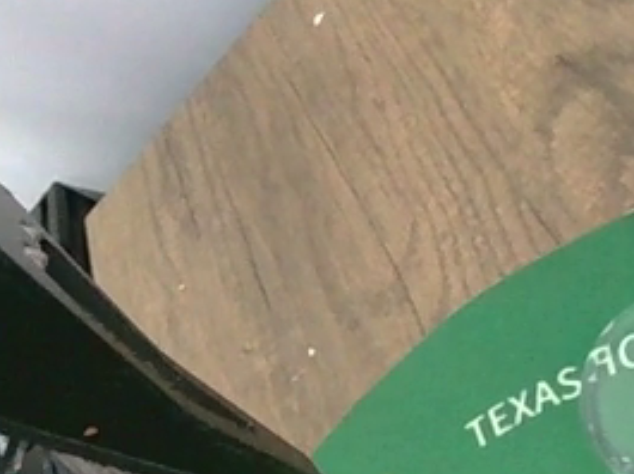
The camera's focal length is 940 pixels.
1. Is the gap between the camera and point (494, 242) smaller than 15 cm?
No.
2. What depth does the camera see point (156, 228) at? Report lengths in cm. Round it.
Around 53 cm.
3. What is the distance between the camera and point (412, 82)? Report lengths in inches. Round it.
Around 16 in.
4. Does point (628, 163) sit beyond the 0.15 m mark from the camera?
Yes.
